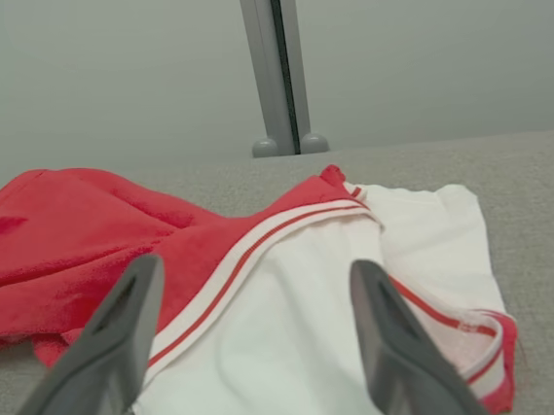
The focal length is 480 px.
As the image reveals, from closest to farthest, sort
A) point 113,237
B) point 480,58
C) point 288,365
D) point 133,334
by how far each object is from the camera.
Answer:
point 133,334 → point 288,365 → point 113,237 → point 480,58

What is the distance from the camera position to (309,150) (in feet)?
2.24

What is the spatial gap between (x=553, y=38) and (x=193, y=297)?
0.55m

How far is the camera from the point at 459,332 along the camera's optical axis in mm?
175

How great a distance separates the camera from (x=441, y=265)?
9.45 inches

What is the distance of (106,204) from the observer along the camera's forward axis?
29.8 cm

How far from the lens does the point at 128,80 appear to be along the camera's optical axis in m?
0.67

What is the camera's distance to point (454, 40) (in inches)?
23.02

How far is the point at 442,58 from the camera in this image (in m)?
0.60

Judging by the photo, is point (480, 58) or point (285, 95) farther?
point (285, 95)

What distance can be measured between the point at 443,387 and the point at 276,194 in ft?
0.88

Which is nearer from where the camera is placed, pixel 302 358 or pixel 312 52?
pixel 302 358

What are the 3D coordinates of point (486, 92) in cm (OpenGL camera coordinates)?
(26.1, 14.3, -61.3)

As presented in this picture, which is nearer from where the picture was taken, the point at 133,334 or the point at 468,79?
the point at 133,334

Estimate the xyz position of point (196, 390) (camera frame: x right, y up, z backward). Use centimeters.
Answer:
(-3.2, -7.2, -18.2)

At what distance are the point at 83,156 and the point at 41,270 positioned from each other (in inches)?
21.65

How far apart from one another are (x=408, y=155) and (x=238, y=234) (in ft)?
0.64

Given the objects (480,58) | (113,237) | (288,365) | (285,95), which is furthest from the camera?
(285,95)

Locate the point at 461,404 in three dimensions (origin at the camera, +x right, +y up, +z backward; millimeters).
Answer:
(28, -30, -70)

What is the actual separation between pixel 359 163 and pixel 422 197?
0.263ft

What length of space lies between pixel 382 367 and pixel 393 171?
274mm

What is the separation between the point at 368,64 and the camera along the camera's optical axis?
24.29 inches

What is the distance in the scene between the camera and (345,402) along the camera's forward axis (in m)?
0.17
